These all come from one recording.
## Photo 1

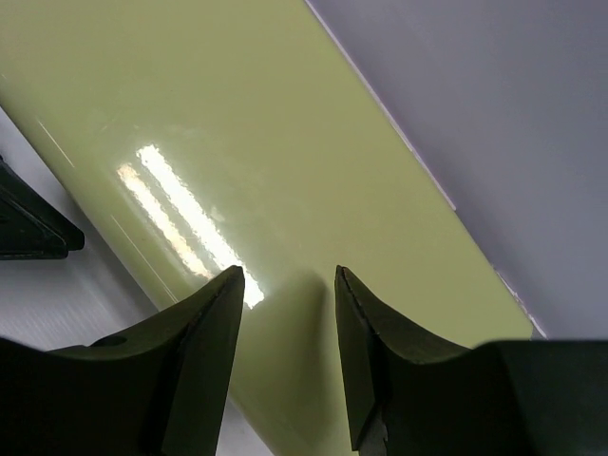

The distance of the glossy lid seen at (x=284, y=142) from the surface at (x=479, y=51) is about 11 in.
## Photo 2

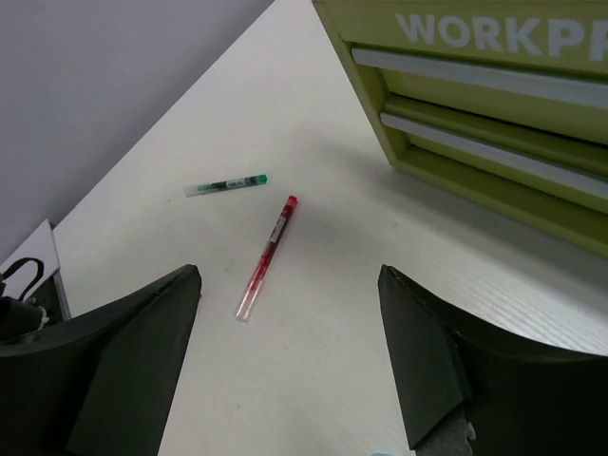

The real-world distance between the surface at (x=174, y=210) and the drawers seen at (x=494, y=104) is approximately 17 in.
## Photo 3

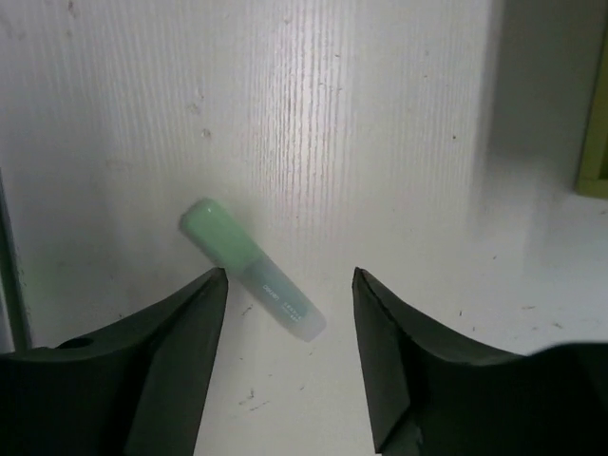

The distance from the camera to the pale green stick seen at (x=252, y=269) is 9 in.
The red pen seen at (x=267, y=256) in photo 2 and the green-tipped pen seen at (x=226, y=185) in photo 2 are 6 in apart.
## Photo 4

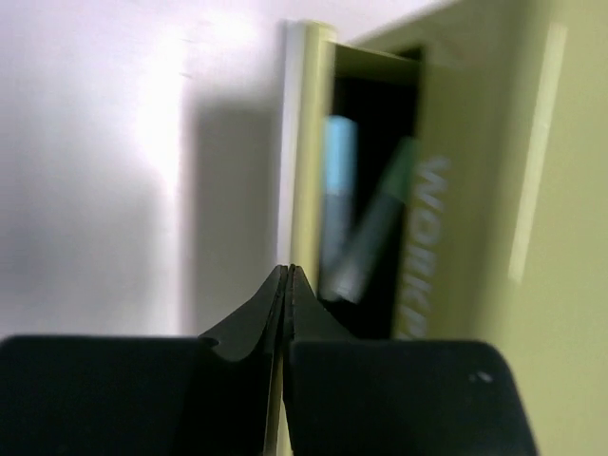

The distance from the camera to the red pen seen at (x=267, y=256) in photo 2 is 15 in.
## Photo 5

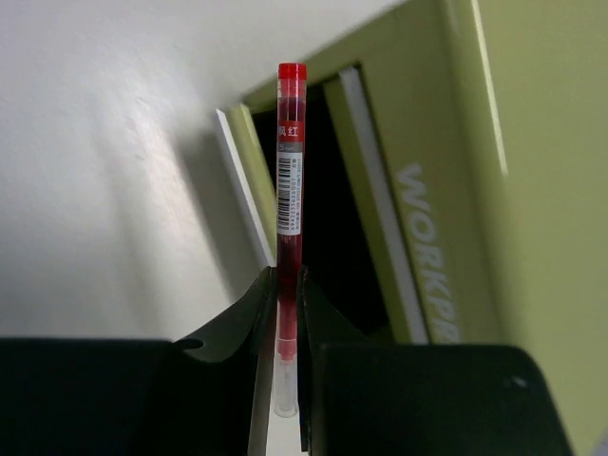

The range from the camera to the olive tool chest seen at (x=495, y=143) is 6 in.
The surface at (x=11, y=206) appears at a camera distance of 9 in.
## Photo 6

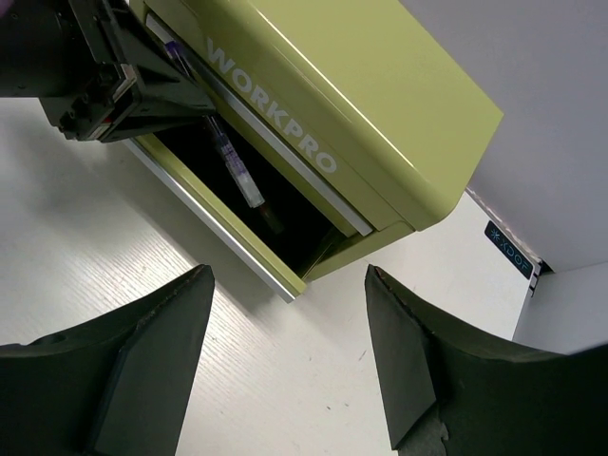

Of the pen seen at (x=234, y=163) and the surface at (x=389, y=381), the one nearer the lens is the surface at (x=389, y=381).
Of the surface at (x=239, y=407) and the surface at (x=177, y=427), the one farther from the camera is the surface at (x=239, y=407).
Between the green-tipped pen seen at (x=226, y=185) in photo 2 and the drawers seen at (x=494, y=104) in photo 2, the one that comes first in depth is the drawers.
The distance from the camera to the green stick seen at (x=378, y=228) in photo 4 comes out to 9 in.
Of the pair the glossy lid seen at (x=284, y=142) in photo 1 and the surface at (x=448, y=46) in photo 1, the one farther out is the surface at (x=448, y=46) in photo 1.
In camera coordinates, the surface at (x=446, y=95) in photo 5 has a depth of 6 in.
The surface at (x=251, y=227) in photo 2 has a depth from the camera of 17 in.
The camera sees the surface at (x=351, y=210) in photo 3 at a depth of 10 in.
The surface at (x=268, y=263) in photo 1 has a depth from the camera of 6 in.
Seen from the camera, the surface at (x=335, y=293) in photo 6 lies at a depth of 17 in.
